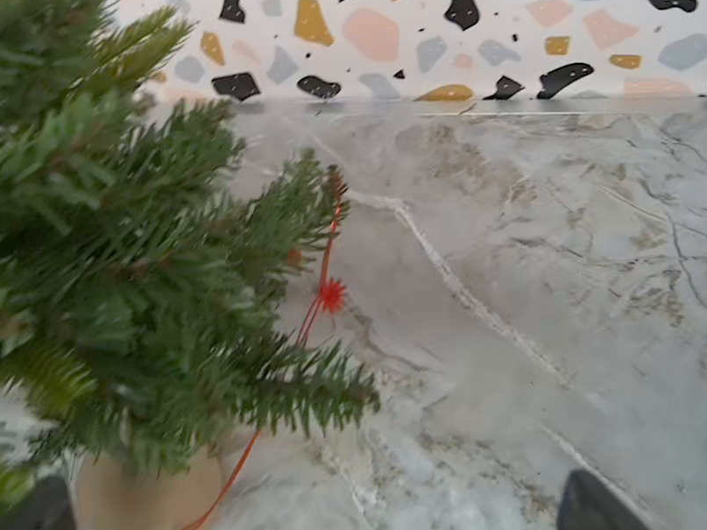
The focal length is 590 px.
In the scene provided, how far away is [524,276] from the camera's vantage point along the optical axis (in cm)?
44.7

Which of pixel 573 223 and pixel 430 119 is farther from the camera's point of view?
pixel 430 119

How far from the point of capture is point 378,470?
387 millimetres

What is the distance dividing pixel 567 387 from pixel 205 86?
482 mm

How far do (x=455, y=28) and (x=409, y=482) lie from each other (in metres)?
0.375

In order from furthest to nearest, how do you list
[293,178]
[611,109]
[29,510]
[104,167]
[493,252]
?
[611,109] > [493,252] > [293,178] > [104,167] > [29,510]

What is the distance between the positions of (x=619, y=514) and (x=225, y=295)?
6.49 inches

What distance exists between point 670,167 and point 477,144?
0.500ft

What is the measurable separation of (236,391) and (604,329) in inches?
11.70

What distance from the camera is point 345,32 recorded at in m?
0.570

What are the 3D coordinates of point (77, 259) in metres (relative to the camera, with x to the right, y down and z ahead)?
(-0.098, -0.003, 0.205)

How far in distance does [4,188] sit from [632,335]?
1.241 feet

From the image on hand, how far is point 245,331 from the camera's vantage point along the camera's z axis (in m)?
0.229

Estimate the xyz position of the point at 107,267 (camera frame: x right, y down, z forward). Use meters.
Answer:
(-0.090, 0.000, 0.211)

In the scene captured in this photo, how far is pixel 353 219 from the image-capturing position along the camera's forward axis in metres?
0.506

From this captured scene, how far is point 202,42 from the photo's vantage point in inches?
24.15

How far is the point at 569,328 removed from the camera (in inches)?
16.52

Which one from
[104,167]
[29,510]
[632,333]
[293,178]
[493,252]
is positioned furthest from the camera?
[493,252]

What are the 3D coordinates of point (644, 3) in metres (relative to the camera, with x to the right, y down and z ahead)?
(0.248, -0.210, 0.494)

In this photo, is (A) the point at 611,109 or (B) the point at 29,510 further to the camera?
(A) the point at 611,109

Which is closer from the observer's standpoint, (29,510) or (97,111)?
(29,510)

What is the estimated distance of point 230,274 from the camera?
0.235m

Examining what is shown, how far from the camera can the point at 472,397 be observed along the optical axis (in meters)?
0.403
